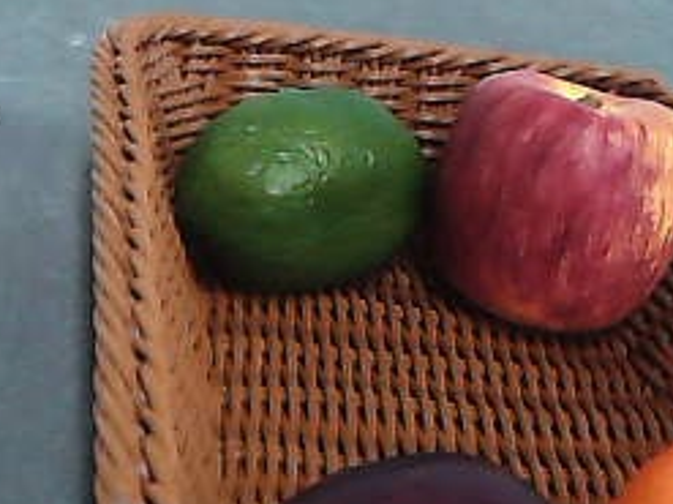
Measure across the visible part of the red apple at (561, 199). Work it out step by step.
Physical span ≈ 6.8 cm
Edges: (530, 325), (590, 90)
Apparent span = √((590 − 530)² + (325 − 90)²) = 243 px
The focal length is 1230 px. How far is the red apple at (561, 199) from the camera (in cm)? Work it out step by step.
Depth = focal length × physical span ÷ apparent span = 1230 × 6.8 ÷ 243 = 34.4 cm
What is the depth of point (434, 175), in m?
0.370
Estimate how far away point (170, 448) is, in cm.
22.0
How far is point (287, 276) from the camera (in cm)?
34.8
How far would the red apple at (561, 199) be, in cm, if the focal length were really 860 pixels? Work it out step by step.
Depth = focal length × physical span ÷ apparent span = 860 × 6.8 ÷ 243 = 24.1 cm
